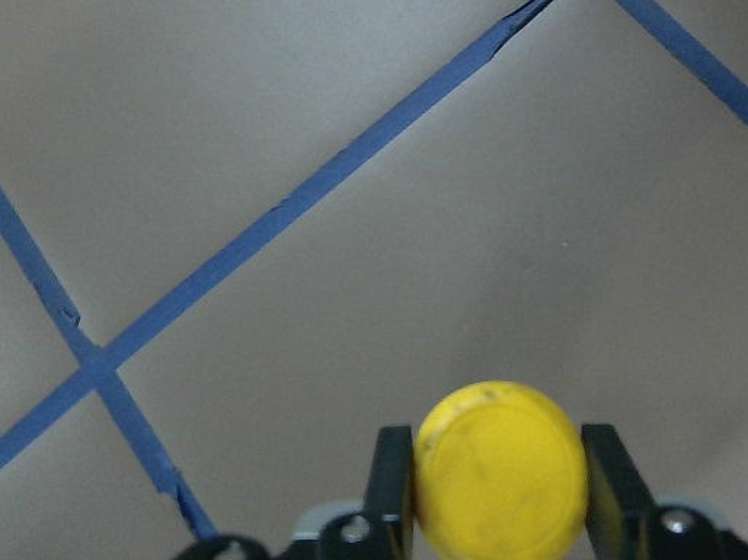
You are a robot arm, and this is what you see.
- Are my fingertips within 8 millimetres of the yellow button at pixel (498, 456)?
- No.
